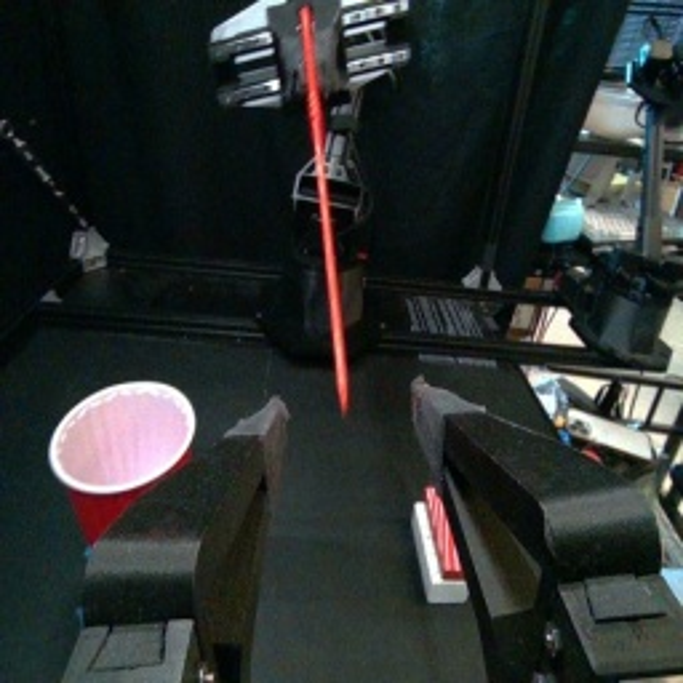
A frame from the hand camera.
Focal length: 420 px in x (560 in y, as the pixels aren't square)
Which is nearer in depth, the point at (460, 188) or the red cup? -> The red cup
